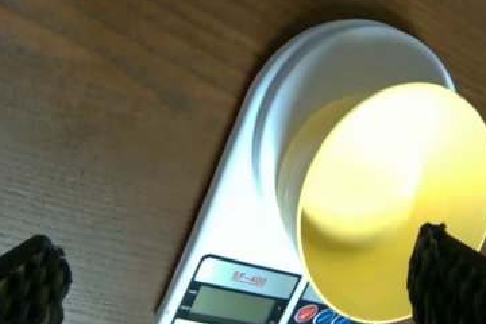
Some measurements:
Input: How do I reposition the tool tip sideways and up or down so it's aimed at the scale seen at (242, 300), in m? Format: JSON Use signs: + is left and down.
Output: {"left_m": -0.003, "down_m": 0.142}
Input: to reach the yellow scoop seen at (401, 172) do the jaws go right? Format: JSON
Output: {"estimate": true}
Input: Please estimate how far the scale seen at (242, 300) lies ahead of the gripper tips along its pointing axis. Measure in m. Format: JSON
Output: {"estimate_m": 0.108}
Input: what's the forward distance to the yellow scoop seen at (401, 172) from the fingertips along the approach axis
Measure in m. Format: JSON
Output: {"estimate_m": 0.147}
